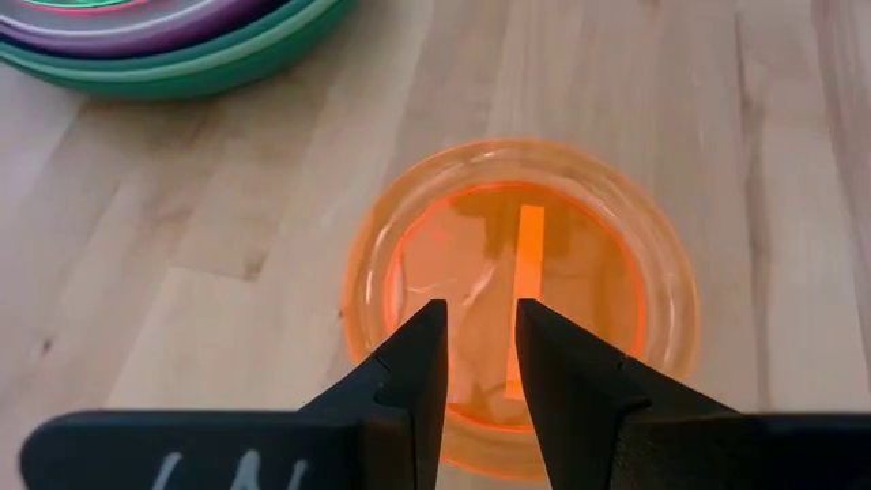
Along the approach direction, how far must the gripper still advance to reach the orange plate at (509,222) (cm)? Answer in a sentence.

The orange plate at (509,222) lies ahead of the gripper tips, along the gripper axis, by 11.7 cm.

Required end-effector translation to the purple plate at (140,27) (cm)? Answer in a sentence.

Your fingertips get to the purple plate at (140,27) if you move the hand 14.8 cm to the left, 8.2 cm up and 12.6 cm forward.

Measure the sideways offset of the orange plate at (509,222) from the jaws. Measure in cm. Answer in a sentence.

The side-to-side move that centers the gripper on the orange plate at (509,222) is 2.5 cm to the right.

